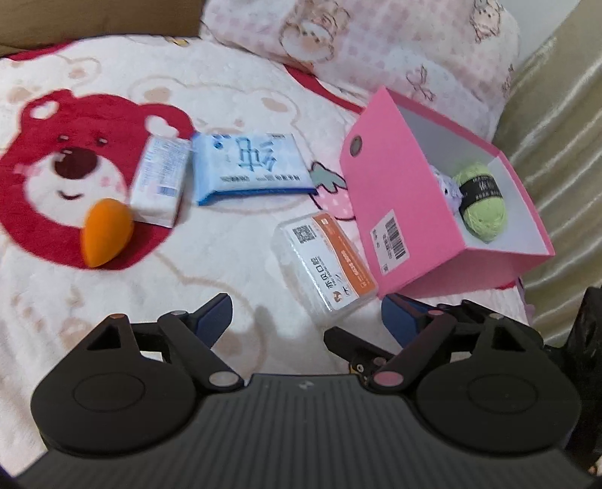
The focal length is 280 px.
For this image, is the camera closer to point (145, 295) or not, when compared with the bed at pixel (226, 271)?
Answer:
Yes.
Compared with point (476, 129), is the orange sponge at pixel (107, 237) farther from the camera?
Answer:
No.
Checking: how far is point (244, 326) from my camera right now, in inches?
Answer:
Roughly 7.7 inches.
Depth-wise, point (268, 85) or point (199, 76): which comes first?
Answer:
Point (199, 76).
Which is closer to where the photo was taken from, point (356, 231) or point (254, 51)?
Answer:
Point (356, 231).
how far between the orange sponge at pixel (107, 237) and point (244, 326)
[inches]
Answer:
Roughly 4.7 inches.
